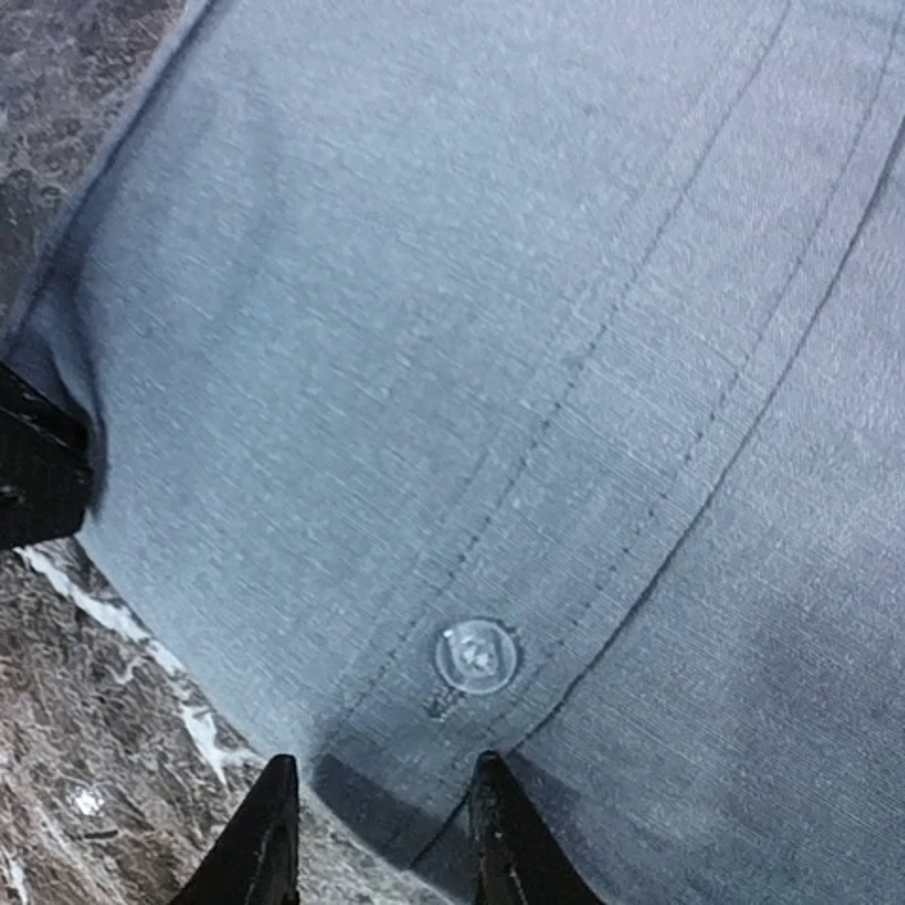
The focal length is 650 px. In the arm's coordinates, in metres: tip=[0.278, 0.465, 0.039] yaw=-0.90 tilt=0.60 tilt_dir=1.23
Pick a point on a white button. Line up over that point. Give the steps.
White button: at (477, 649)
Going straight down, the gripper lands at: (399, 764)
Error right in the picture ≈ 0.013 m
Error up in the picture ≈ 0.021 m
Picture right, in the arm's axes = (cos(yaw), sin(yaw)) = (cos(-0.90), sin(-0.90)) = (0.622, -0.783)
Picture up, in the arm's axes = (-sin(yaw), cos(yaw)) = (0.783, 0.622)
Move = error right × picture right + error up × picture up = 0.013 × (0.622, -0.783) + 0.021 × (0.783, 0.622) = (0.025, 0.003) m
New position = tip + move = (0.278, 0.465) + (0.025, 0.003) = (0.303, 0.468) m
Length of the move = √(0.025² + 0.003²) = 0.025 m
Lined up already (within 0.02 m)? 0.025 ≥ 0.02, so no
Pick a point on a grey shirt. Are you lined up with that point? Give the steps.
Grey shirt: at (526, 359)
Going straight down, the gripper lands at: (399, 764)
Error right in the picture ≈ 0.021 m
Error up in the picture ≈ 0.066 m
Picture right, in the arm's axes = (cos(yaw), sin(yaw)) = (cos(-0.90), sin(-0.90)) = (0.622, -0.783)
Picture up, in the arm's axes = (-sin(yaw), cos(yaw)) = (0.783, 0.622)
Move = error right × picture right + error up × picture up = 0.021 × (0.622, -0.783) + 0.066 × (0.783, 0.622) = (0.065, 0.025) m
New position = tip + move = (0.278, 0.465) + (0.065, 0.025) = (0.343, 0.490) m
Length of the move = √(0.065² + 0.025²) = 0.070 m
Lined up (within 0.02 m)? 0.070 ≥ 0.02, so no
